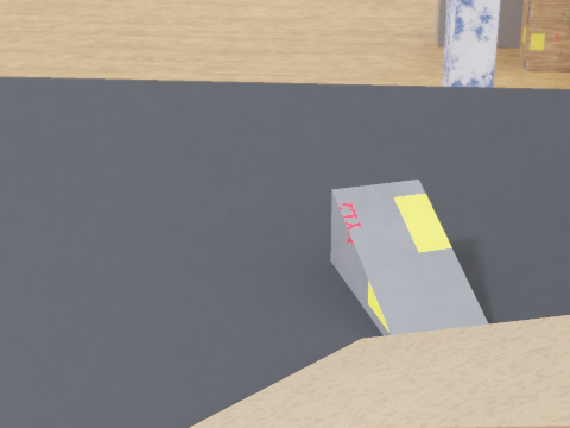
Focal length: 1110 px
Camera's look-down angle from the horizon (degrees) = 25
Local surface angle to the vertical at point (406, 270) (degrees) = 68
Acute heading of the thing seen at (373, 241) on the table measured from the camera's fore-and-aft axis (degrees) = 16
